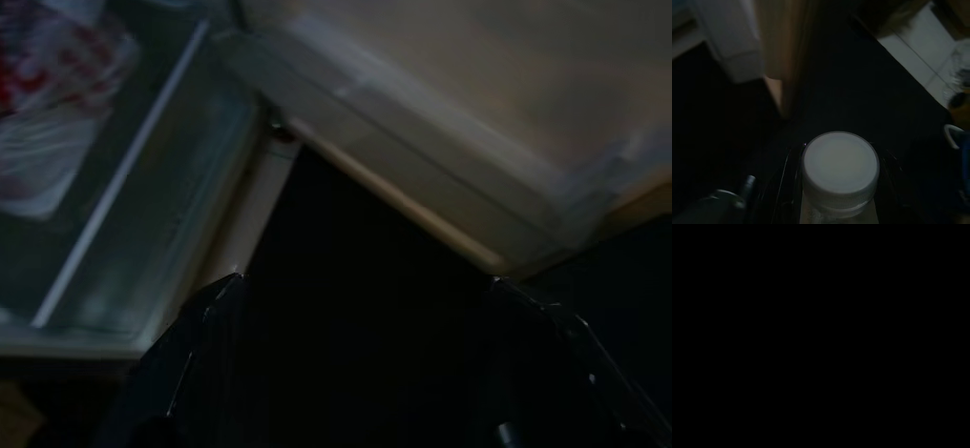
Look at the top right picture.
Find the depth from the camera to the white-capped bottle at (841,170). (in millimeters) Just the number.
77
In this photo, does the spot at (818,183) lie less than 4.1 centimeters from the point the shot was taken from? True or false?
false
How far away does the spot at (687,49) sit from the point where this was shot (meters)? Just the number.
0.578
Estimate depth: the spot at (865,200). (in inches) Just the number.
3.0
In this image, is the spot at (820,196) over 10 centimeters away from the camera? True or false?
false
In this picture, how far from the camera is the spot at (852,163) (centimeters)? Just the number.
7.9
